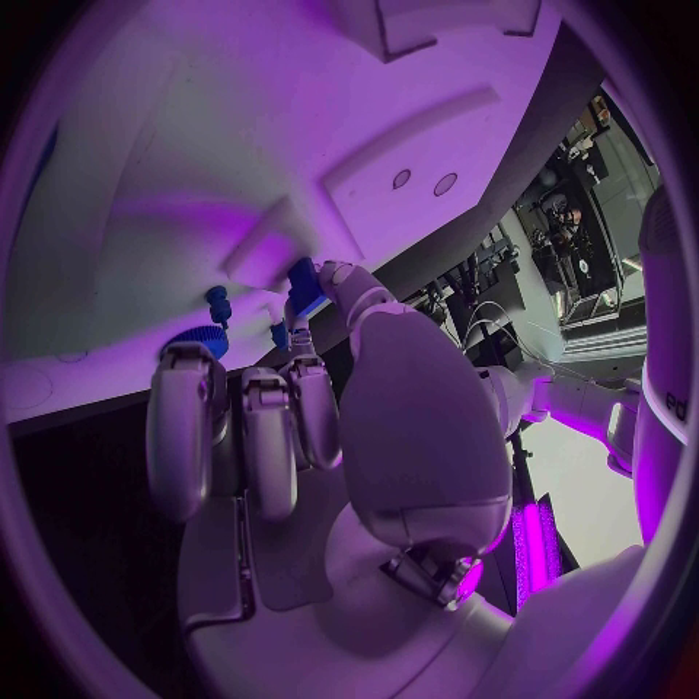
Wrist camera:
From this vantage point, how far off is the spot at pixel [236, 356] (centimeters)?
Depth: 23.7 centimeters.
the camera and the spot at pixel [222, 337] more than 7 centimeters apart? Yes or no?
yes
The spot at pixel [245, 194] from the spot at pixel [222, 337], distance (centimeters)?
Straight line: 11.0 centimeters.
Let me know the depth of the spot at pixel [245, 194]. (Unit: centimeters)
Its depth is about 6.9 centimeters.
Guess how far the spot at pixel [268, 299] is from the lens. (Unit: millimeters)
Roughly 159 millimeters from the viewpoint.
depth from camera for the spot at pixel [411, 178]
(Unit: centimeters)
Depth: 9.8 centimeters.
